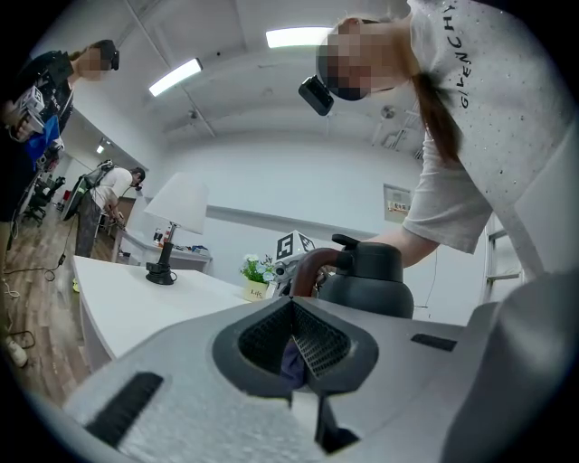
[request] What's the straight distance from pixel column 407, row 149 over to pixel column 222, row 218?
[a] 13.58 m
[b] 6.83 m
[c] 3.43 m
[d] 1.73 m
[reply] c
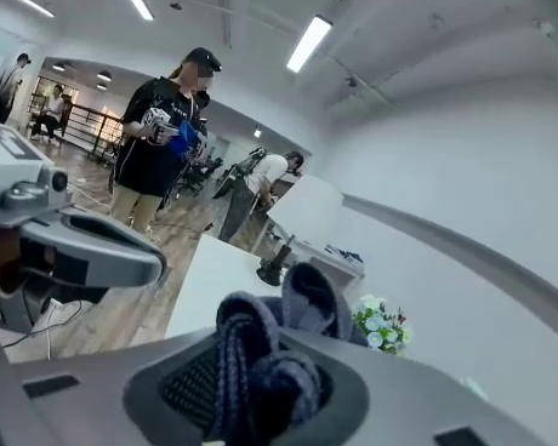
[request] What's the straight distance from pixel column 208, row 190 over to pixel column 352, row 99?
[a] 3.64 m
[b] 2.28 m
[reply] a
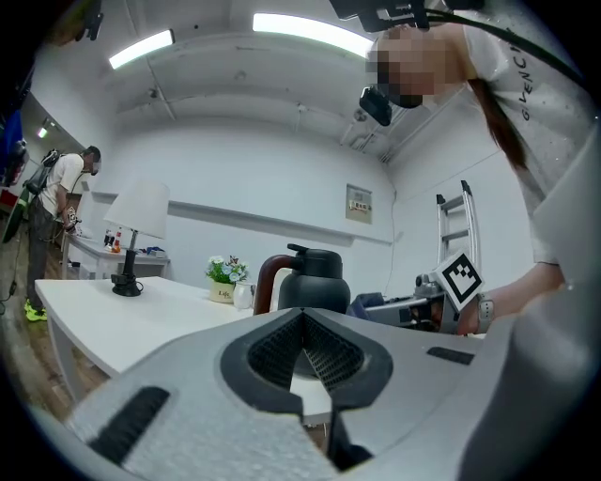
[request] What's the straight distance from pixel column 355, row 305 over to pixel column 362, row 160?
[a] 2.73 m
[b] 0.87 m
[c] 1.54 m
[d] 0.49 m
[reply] a
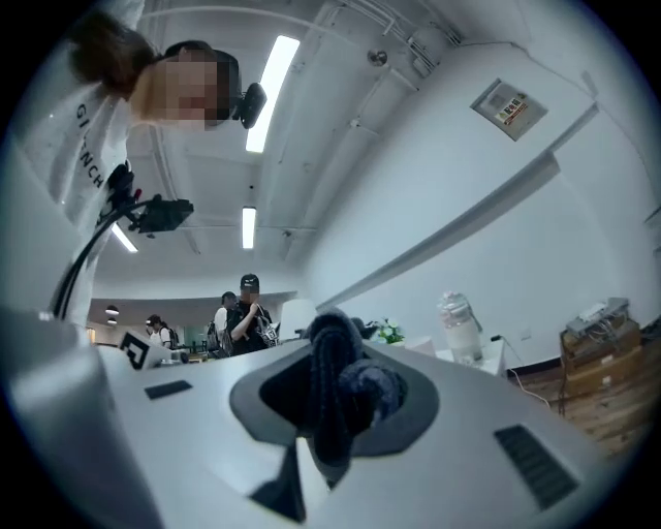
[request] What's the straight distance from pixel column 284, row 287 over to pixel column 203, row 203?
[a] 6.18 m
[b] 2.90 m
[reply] b
